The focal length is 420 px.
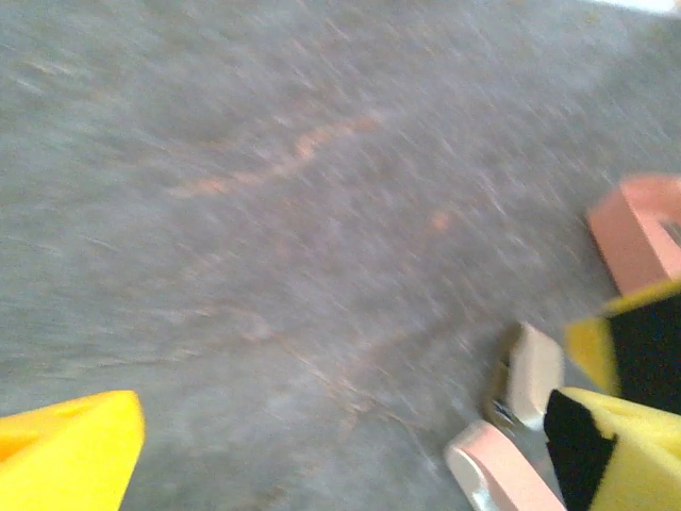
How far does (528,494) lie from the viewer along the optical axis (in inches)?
8.00

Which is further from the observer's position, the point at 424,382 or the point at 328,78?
the point at 328,78

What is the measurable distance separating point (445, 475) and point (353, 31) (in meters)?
0.36

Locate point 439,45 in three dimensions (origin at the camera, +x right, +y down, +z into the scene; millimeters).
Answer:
(105, -211, 415)

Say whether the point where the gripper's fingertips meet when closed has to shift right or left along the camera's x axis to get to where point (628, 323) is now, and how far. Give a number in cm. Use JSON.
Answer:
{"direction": "right", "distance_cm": 11.9}

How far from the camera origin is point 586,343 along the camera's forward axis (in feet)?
0.63

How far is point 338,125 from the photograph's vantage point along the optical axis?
0.33m

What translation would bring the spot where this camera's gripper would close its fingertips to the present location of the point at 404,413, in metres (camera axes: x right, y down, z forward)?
(0.039, 0.055, 0.146)

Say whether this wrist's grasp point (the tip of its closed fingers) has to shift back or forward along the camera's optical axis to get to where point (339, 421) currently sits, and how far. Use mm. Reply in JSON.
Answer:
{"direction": "forward", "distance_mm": 134}

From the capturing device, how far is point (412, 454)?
23.1 centimetres

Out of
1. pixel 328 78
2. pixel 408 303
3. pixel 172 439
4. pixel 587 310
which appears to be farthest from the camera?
pixel 328 78

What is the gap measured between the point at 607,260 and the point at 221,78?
33.8 cm

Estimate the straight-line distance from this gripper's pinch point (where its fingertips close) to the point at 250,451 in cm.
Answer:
13.8

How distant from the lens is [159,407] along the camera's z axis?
205mm

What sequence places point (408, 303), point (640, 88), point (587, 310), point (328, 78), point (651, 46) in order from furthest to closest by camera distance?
point (651, 46) > point (640, 88) > point (328, 78) > point (587, 310) > point (408, 303)

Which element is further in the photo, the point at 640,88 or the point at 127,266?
the point at 640,88

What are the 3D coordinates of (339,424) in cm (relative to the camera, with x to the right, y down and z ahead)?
(0.2, 9.1, 22.7)

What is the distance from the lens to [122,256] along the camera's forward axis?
0.761ft

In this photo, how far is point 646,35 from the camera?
57.5 cm

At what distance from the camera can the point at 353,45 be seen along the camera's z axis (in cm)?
37.5

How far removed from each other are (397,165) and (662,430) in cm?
27.4

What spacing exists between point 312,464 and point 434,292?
0.13 metres

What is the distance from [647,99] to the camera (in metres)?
0.49

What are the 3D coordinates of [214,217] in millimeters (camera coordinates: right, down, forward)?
(-75, -24, 259)

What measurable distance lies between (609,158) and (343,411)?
37.6cm

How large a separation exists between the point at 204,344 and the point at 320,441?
0.08m

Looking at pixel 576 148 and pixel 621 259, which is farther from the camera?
pixel 576 148
